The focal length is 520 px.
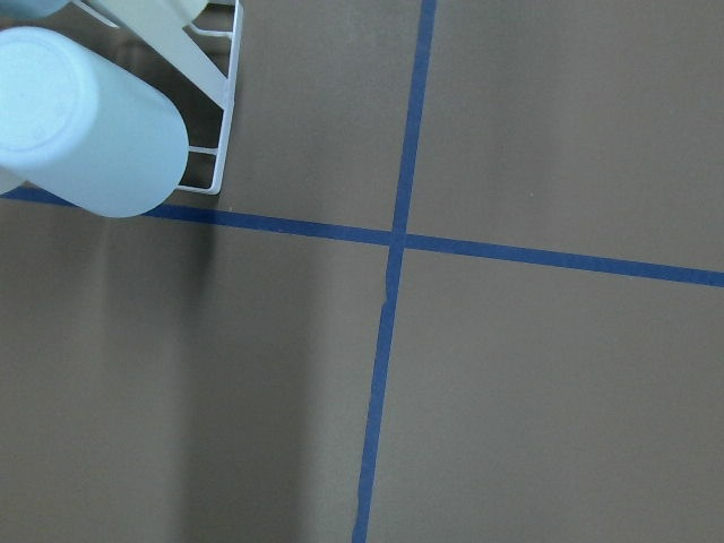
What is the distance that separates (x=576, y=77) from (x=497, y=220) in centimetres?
10.9

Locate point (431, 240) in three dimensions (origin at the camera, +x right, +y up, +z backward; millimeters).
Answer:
(46, 20, -356)

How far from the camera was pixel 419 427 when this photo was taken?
0.360m

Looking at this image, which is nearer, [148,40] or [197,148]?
[148,40]

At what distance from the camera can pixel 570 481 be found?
14.09 inches

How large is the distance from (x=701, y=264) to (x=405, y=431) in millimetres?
230

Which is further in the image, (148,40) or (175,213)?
(175,213)

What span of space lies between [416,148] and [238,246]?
0.457 feet

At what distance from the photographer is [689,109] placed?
0.348 meters

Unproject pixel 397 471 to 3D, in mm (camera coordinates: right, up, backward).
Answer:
(24, -139, -361)

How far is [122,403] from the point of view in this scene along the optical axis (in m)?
0.365

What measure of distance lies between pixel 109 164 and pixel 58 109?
3.2cm

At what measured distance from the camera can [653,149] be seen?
35.0cm

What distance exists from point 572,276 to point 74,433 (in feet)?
1.189

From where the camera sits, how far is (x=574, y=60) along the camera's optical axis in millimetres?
350

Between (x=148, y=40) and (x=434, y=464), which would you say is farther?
(x=434, y=464)

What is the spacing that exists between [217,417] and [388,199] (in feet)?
0.629

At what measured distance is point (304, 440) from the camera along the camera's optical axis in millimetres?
362

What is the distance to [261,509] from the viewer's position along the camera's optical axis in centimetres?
36.4

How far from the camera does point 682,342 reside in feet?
1.158

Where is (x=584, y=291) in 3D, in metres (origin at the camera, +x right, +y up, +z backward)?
(0.150, -0.015, -0.354)
